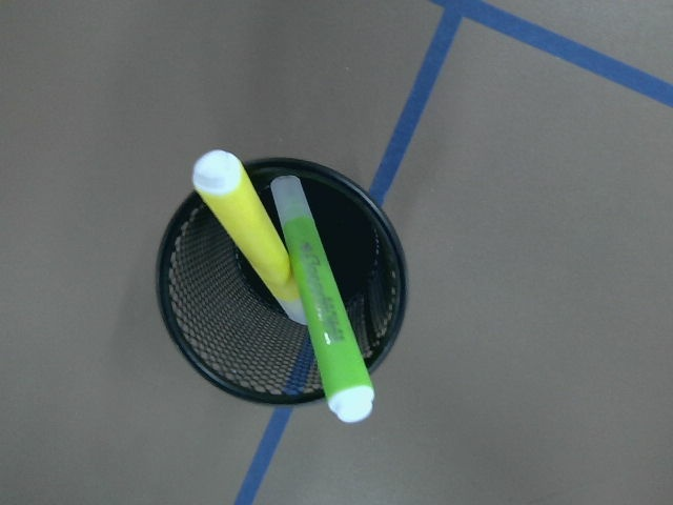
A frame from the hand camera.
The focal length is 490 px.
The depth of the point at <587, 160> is 26 centimetres.
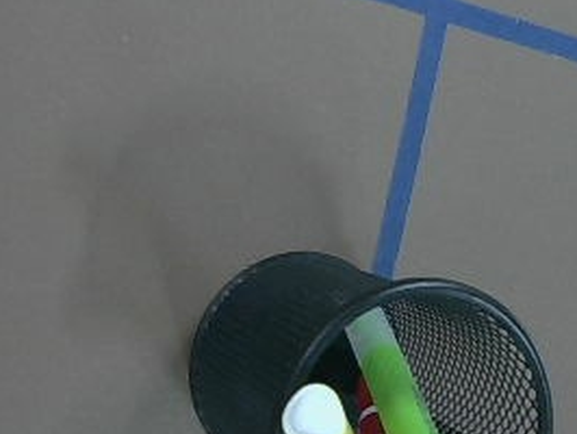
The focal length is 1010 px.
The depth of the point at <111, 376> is 36 centimetres.
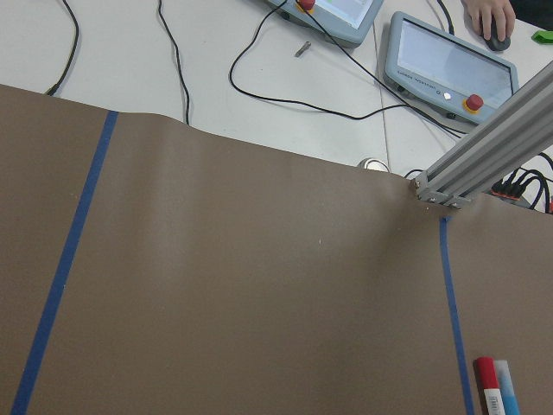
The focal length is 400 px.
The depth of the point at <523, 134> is 39 centimetres.
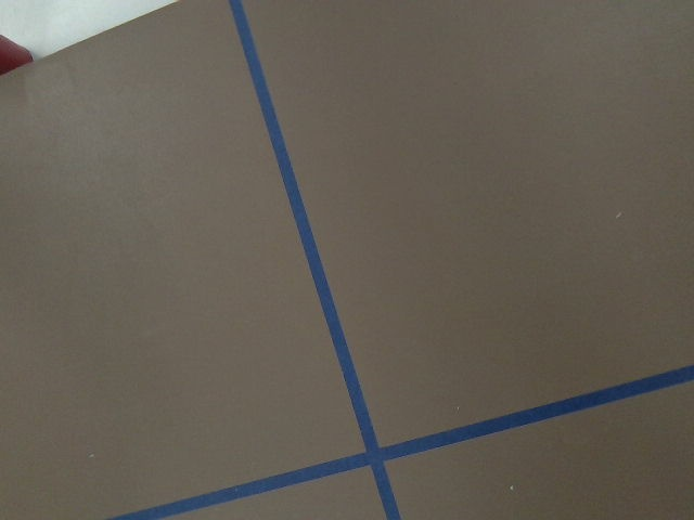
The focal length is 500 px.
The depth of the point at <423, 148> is 38 centimetres.
